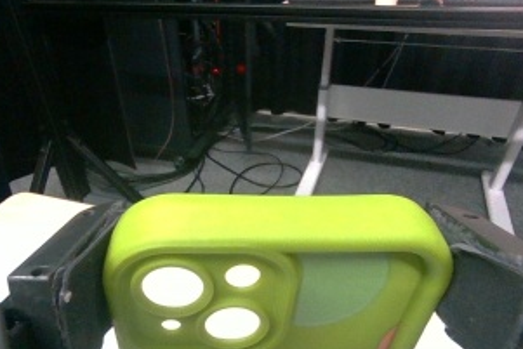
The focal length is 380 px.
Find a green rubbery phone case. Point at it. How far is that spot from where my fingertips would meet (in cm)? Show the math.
Where the fingertips would meet: pixel (263, 224), depth ≈ 11.2 cm
Green rubbery phone case: pixel (273, 292), depth ≈ 7.8 cm
Forward = object depth - fingertip depth = 7.8 - 11.2 = -3.4 cm
Right of the fingertips ≈ -0.1 cm
Down from the fingertips ≈ 1.2 cm
Distance = √(forward² + right² + down²) = √((-3.4)² + (-0.1)² + 1.2²) = 3.6 cm
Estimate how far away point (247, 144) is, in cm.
175.6
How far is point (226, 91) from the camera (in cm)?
205.0
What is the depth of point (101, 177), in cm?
169.1
